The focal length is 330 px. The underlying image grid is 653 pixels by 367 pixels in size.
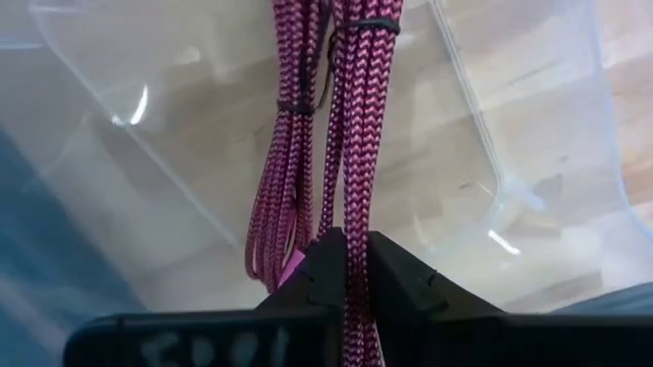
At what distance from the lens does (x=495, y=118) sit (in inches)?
5.70

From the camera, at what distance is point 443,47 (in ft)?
0.420

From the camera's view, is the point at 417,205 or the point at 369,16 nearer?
the point at 369,16

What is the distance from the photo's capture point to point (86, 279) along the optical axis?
0.163 m

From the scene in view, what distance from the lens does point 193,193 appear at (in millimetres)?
146

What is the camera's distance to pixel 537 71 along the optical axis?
13.6cm

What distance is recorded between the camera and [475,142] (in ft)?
0.491

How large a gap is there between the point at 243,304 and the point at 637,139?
0.706 feet

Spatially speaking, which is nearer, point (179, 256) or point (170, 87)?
point (170, 87)

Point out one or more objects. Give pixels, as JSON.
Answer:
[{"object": "clear plastic bin", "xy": [531, 133]}, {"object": "magenta cable", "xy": [342, 153]}]

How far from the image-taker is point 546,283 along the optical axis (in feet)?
0.667

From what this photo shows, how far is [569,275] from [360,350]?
0.175 meters

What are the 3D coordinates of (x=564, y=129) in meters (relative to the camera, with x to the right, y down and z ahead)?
(0.108, -0.026, 0.151)

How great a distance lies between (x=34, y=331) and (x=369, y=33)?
22.3cm

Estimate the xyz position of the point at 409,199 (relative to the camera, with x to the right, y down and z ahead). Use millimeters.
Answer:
(39, 6, 161)

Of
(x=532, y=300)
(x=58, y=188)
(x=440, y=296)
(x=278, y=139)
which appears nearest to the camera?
(x=440, y=296)

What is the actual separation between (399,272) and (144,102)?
0.374ft

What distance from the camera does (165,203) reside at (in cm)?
14.8
